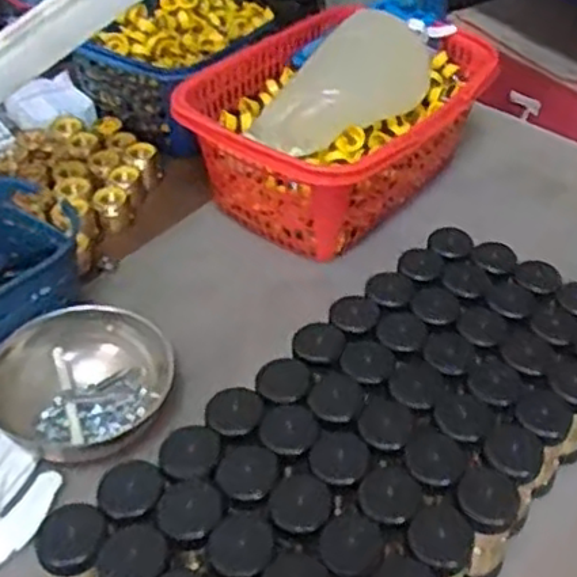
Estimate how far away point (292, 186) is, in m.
0.701
